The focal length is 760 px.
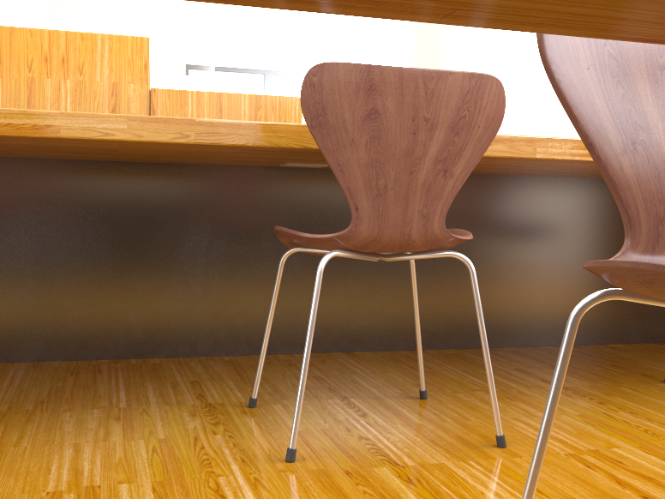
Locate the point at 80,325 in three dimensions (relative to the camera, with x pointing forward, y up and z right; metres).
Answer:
(2.09, -0.21, -0.70)

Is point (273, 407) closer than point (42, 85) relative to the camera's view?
Yes

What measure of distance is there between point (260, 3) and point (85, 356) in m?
1.85

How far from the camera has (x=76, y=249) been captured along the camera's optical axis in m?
2.08

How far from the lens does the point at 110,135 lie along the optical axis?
1.40 m

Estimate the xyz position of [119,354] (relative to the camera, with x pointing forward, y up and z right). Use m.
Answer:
(2.13, -0.30, -0.60)

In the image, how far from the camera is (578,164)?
1803 millimetres

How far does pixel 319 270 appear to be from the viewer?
1348 mm

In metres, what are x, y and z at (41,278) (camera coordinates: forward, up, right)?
(2.06, -0.08, -0.80)

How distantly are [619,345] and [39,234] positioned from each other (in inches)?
73.7

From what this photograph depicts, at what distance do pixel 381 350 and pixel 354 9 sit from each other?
78.0 inches

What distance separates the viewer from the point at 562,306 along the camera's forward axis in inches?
99.8

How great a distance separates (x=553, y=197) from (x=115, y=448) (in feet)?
5.50

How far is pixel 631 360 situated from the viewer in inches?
91.7

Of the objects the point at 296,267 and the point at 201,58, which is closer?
the point at 296,267

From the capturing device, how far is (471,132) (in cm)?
140

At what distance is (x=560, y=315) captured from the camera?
2535 mm

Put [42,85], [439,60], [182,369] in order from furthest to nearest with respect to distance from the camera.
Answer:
[439,60], [42,85], [182,369]

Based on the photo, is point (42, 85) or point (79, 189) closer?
point (79, 189)

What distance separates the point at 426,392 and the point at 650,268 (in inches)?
46.6

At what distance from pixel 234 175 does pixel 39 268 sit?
60 centimetres

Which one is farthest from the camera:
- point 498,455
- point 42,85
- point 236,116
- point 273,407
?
point 236,116

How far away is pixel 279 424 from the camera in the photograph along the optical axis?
1.54m
